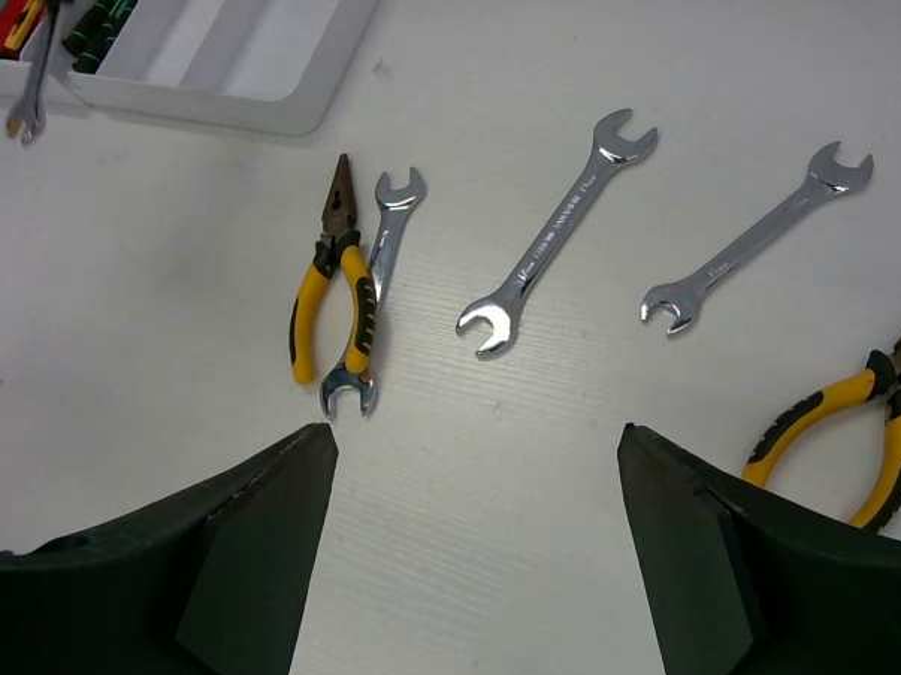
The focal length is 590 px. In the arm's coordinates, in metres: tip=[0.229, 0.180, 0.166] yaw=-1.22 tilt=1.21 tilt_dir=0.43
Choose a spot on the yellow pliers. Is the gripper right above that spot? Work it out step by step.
Yellow pliers: pixel (898, 377)
Where the gripper would land: (545, 503)
Error right in the picture ≈ 0.172 m
Error up in the picture ≈ 0.054 m
Picture right, in the arm's axes = (cos(yaw), sin(yaw)) = (cos(-1.22), sin(-1.22)) = (0.344, -0.939)
Picture up, in the arm's axes = (-sin(yaw), cos(yaw)) = (0.939, 0.344)
Move = error right · picture right + error up · picture up = 0.172 · (0.344, -0.939) + 0.054 · (0.939, 0.344) = (0.110, -0.143) m
Goal = tip + move = (0.229, 0.180) + (0.110, -0.143) = (0.339, 0.037) m
Length of the move = √(0.110² + (-0.143)²) = 0.180 m
Lined up (within 0.02 m)? 0.180 ≥ 0.02, so no
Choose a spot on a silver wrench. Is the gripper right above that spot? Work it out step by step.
Silver wrench: pixel (396, 202)
Where the gripper would land: (545, 503)
Error right in the picture ≈ -0.089 m
Error up in the picture ≈ 0.191 m
Picture right, in the arm's axes = (cos(yaw), sin(yaw)) = (cos(-1.22), sin(-1.22)) = (0.344, -0.939)
Picture up, in the arm's axes = (-sin(yaw), cos(yaw)) = (0.939, 0.344)
Move = error right · picture right + error up · picture up = -0.089 · (0.344, -0.939) + 0.191 · (0.939, 0.344) = (0.149, 0.149) m
Goal = tip + move = (0.229, 0.180) + (0.149, 0.149) = (0.378, 0.329) m
Length of the move = √(0.149² + 0.149²) = 0.211 m
Lined up (within 0.02 m)? 0.211 ≥ 0.02, so no
